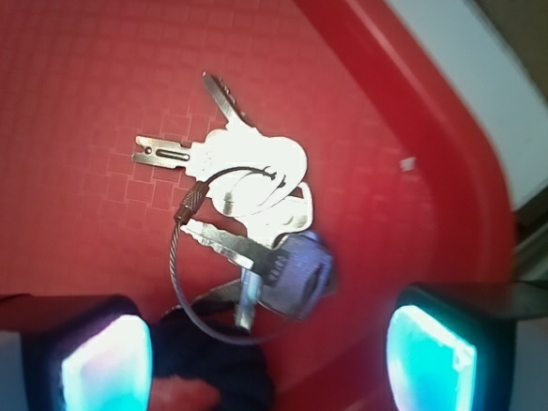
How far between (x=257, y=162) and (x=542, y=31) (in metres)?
0.11

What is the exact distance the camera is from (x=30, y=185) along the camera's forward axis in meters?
0.11

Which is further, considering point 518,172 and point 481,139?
point 518,172

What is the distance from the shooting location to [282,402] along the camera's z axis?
0.10 m

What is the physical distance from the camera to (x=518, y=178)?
0.369 feet

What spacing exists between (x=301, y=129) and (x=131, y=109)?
0.06 m

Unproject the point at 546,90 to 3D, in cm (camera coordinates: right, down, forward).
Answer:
(10.2, -4.3, 10.9)

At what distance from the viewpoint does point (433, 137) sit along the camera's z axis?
0.10m

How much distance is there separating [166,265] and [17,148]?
0.07m

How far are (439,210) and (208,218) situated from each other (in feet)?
0.25

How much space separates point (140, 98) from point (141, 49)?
0.063 feet

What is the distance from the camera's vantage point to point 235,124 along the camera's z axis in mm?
104

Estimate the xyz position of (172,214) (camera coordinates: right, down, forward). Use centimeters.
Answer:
(-3.5, 0.3, 10.6)

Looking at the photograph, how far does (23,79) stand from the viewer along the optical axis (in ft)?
0.35

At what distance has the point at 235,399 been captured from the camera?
8.8 centimetres

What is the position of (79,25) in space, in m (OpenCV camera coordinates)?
(-0.075, -0.069, 0.109)

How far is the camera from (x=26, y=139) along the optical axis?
0.350ft

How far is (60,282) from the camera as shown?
0.10 meters

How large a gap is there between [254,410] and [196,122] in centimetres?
9.4
